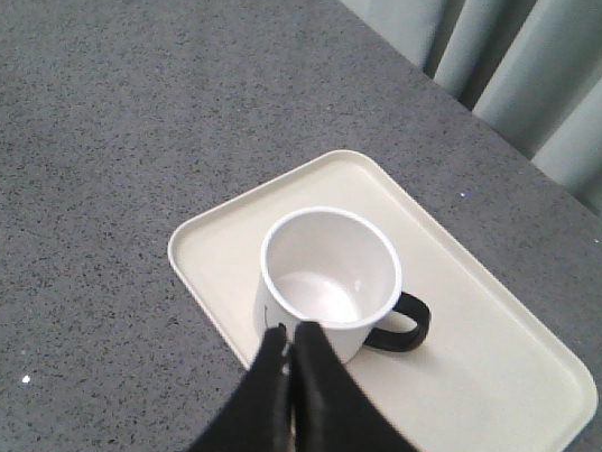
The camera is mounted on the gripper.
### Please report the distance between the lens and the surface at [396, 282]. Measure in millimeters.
360 millimeters

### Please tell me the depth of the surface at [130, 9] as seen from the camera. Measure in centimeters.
62 centimeters

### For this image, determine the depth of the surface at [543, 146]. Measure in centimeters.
58 centimeters

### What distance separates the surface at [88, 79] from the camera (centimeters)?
54 centimeters

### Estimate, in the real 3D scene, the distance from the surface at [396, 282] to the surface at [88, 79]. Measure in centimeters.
37 centimeters

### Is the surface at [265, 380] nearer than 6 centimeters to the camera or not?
no

